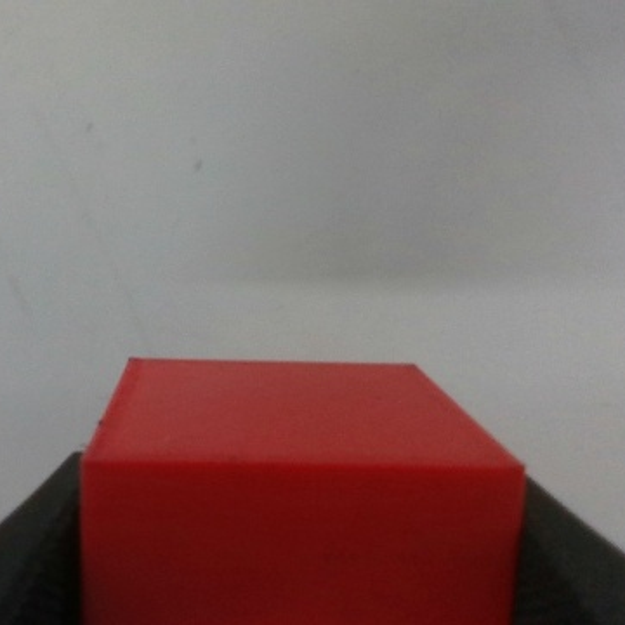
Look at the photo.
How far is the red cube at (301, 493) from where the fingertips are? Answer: Around 2.3 cm.
